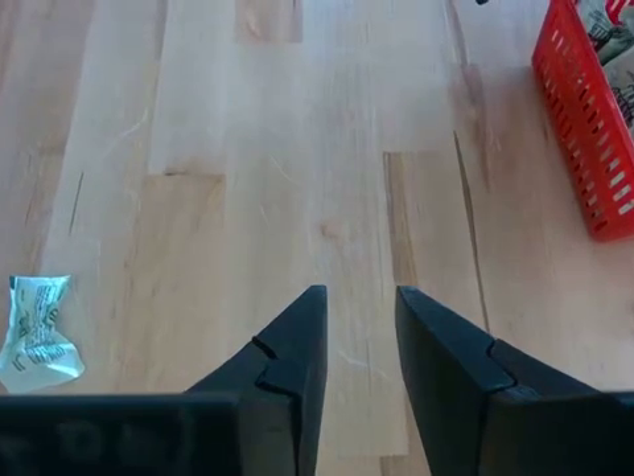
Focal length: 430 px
<question>Would turning the camera right swing it away from or toward the small pale crinkly packet seen at [37, 364]?</question>
<answer>Away from.</answer>
<question>If someone blew on the small pale crinkly packet seen at [37, 364] from the side facing away from the middle of the photo, which way would it drift in the image, right or left?</question>
<answer>Right.</answer>
